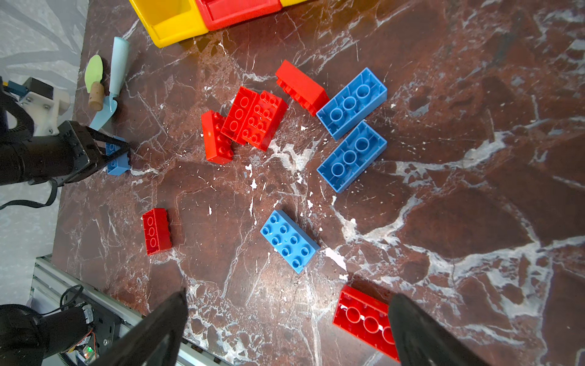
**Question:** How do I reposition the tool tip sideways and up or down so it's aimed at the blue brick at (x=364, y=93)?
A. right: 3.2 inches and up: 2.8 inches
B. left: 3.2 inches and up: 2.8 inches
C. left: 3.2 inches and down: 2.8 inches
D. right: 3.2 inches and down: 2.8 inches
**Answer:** A. right: 3.2 inches and up: 2.8 inches

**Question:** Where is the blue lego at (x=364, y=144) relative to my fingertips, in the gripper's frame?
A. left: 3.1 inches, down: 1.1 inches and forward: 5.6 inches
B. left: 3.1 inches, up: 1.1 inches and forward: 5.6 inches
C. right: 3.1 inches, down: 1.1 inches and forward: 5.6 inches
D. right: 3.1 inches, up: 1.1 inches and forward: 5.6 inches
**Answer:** D. right: 3.1 inches, up: 1.1 inches and forward: 5.6 inches

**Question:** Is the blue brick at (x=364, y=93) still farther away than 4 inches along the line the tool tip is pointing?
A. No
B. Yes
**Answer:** B. Yes

